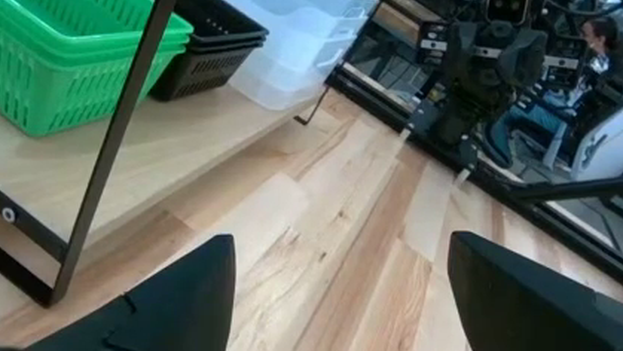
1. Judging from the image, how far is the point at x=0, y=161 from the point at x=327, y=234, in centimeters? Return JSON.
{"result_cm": 26.6}
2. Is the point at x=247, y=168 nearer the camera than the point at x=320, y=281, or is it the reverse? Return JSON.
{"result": "point at x=320, y=281"}
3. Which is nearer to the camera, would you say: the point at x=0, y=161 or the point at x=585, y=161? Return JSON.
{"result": "point at x=0, y=161"}
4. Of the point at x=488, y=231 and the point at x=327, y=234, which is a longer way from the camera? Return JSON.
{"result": "point at x=488, y=231"}
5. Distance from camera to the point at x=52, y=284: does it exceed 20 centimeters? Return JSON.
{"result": true}
